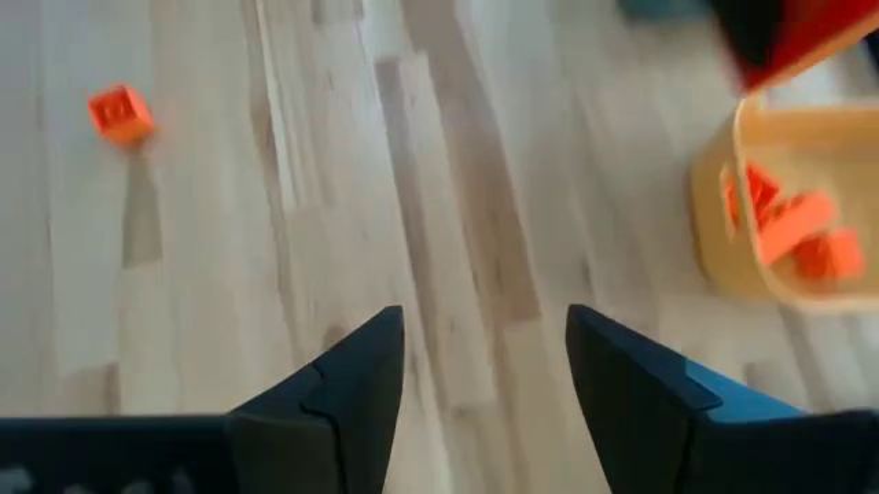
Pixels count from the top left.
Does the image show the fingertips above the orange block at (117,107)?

No.

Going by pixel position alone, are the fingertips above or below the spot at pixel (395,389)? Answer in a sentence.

The fingertips appear above the spot at pixel (395,389) in the picture.

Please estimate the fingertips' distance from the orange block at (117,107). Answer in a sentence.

The distance separating the orange block at (117,107) from the fingertips is 14.2 inches.

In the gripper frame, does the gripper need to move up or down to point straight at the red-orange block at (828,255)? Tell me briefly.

Move the gripper down.

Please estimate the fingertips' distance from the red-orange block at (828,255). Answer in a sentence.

The distance separating the red-orange block at (828,255) from the fingertips is 13.2 inches.

